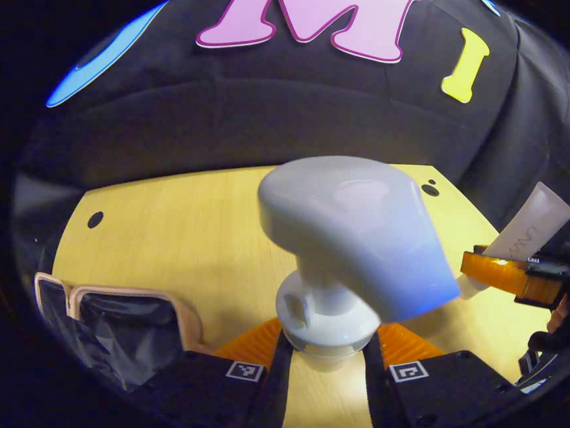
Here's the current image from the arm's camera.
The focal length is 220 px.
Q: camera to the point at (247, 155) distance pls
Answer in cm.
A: 42.0 cm
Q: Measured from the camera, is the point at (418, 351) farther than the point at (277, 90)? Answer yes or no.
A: no
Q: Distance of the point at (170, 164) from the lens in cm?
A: 39.3 cm
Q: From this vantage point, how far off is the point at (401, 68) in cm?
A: 26.6 cm
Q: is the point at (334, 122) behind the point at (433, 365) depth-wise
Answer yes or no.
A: yes
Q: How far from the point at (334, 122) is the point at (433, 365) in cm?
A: 42.2 cm
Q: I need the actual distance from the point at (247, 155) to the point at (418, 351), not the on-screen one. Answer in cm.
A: 43.5 cm
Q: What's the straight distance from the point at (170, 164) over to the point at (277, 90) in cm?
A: 26.9 cm
